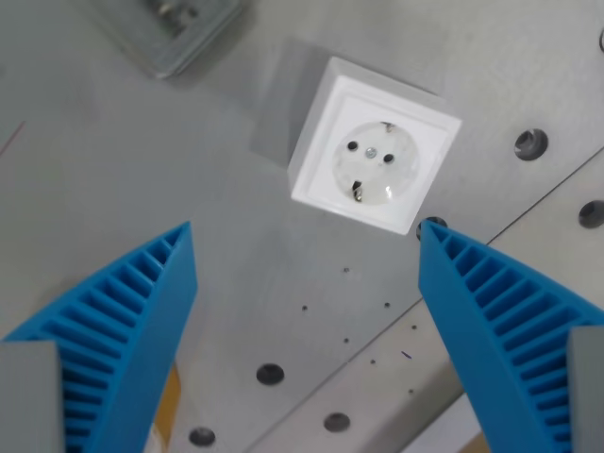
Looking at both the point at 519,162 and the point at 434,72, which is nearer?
the point at 434,72

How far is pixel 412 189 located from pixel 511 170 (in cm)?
8.4

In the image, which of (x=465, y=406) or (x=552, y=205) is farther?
(x=465, y=406)

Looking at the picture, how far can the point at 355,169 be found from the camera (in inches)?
11.01

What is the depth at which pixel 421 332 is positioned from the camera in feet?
1.193

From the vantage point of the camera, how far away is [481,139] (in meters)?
0.312

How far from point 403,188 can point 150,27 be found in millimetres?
139

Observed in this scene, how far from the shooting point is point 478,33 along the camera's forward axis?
0.945 feet

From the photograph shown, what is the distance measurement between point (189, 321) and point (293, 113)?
14.5cm

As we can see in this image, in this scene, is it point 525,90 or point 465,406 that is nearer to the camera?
point 525,90

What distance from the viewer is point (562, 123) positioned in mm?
310

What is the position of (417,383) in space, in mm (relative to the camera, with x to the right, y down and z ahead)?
(75, 101, 381)

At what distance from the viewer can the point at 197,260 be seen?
1.102 ft

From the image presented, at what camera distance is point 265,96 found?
0.296 m

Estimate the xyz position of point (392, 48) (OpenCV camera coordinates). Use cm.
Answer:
(4.4, -9.3, 28.9)

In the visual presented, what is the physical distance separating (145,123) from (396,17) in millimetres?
139

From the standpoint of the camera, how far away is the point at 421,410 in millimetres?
391

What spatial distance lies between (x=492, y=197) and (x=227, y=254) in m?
0.156

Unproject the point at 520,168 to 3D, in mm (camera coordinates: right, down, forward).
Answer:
(120, -36, 320)

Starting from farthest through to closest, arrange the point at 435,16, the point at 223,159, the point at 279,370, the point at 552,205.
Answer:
1. the point at 279,370
2. the point at 552,205
3. the point at 223,159
4. the point at 435,16

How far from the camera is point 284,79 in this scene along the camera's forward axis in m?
0.293

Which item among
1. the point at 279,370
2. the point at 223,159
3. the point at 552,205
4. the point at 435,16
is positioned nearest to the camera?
the point at 435,16

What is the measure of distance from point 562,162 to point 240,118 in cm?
18.0
